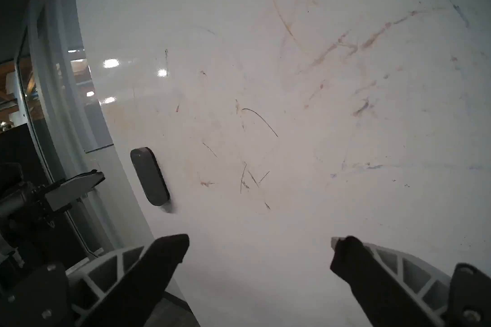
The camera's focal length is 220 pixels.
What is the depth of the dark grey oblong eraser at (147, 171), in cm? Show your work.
Real size: about 12.7 cm
Edge pixels: (138, 147), (161, 205)
Apparent size = sqrt((161 - 138)^2 + (205 - 147)^2) = 62 px
Distance = focal length * real size / apparent size = 220 * 12.7 / 62 = 45.1 cm
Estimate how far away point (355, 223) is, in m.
0.268
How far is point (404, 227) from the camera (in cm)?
23.8
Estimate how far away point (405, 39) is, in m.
0.169
